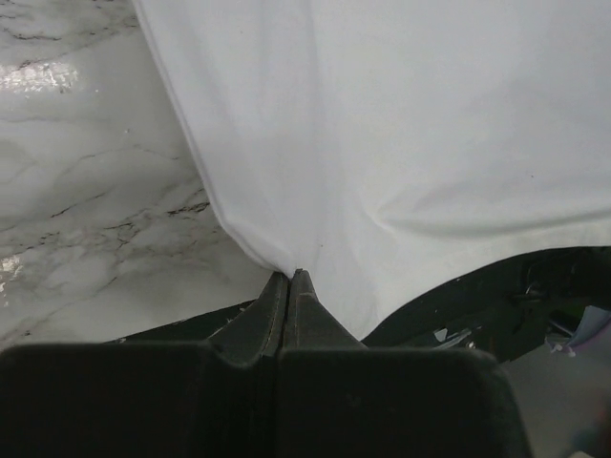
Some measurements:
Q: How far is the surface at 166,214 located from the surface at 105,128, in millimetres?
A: 53
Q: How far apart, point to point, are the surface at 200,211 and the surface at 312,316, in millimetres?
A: 142
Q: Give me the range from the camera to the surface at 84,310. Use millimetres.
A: 199
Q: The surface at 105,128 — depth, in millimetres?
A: 186
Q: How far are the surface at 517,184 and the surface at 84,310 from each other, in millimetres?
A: 348
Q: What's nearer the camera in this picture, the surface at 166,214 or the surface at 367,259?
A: surface at 166,214
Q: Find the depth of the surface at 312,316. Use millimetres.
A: 97
